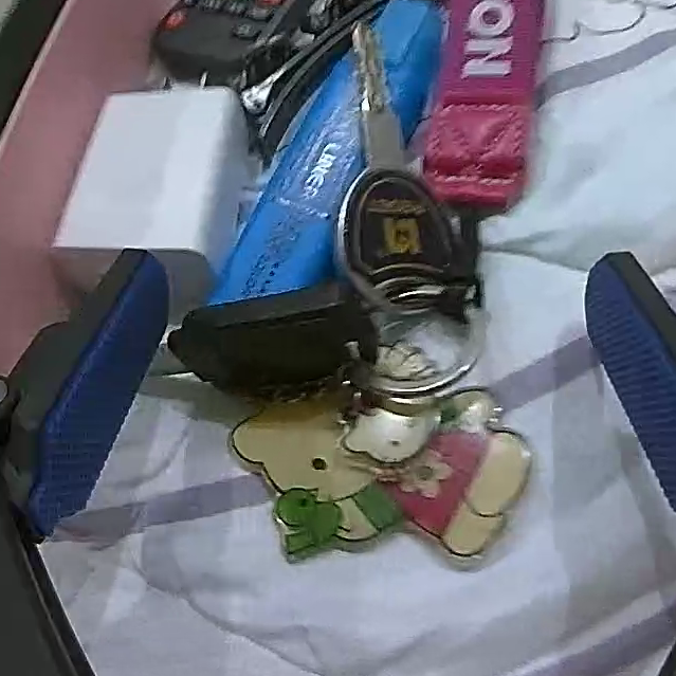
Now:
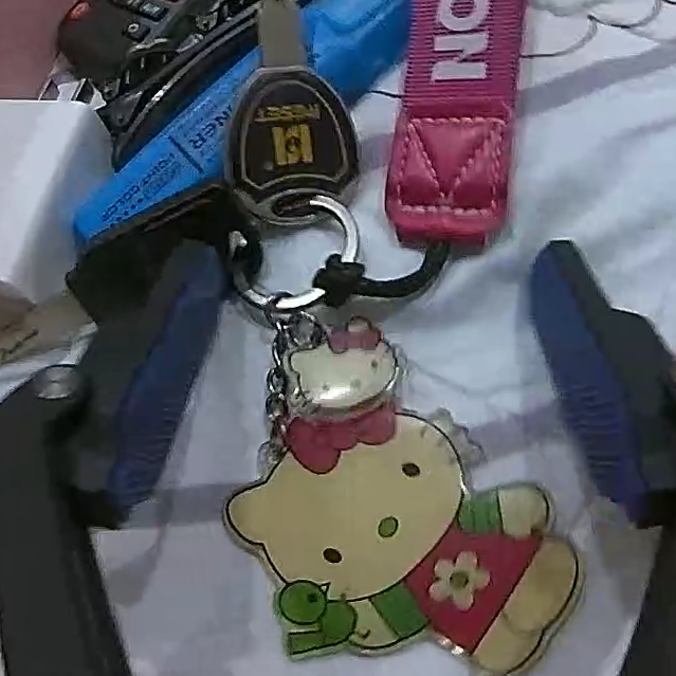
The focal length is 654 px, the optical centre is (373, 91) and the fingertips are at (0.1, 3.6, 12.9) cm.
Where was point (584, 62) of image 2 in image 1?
[643, 35]
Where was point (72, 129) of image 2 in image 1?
[221, 109]
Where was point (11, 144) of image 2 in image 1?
[158, 128]
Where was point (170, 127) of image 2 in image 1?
[303, 117]
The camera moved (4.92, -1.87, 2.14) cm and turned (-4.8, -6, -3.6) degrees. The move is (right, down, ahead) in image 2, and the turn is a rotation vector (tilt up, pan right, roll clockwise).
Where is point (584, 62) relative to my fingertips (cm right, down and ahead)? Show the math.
In image 1: (643, 35)
Lens distortion: too large to triangulate
Estimated depth ≈ 14.6 cm
Right of the camera ≈ 4.9 cm
Down from the camera ≈ -0.7 cm
Offset = (right, down, depth) - fingertips = (4.9, -0.7, 14.6) - (0.1, 3.6, 12.9) = (4.8, -4.3, 1.7) cm
Between the fingers? no
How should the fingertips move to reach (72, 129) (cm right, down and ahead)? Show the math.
In image 1: (221, 109)
Lens distortion: too large to triangulate
Estimated depth ≈ 13.9 cm
Right of the camera ≈ -6.9 cm
Down from the camera ≈ 0.9 cm
Offset = (right, down, depth) - fingertips = (-6.9, 0.9, 13.9) - (0.1, 3.6, 12.9) = (-7.0, -2.7, 1.0) cm
Between the fingers? no
